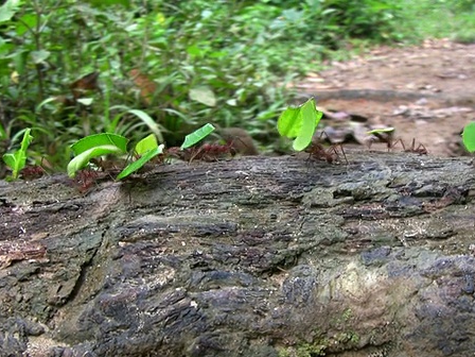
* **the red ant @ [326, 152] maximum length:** 1.1 cm
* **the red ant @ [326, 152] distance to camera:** 27.7 cm
